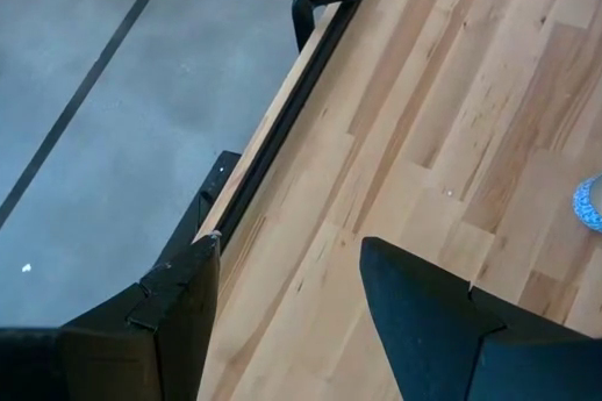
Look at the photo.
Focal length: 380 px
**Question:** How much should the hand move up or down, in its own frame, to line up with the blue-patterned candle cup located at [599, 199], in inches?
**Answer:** down: 3.1

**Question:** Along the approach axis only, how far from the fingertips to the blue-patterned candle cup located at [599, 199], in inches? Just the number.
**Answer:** 10.2

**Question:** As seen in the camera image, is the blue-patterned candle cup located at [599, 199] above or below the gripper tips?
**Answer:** Above

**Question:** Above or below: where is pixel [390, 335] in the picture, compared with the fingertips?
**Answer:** Below

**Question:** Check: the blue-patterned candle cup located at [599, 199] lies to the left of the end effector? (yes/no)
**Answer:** No

